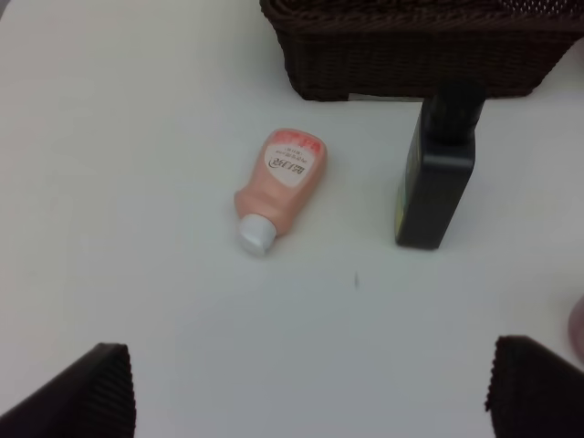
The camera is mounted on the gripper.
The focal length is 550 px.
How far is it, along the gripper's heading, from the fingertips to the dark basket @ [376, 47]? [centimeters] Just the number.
38.6
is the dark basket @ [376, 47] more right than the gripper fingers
yes
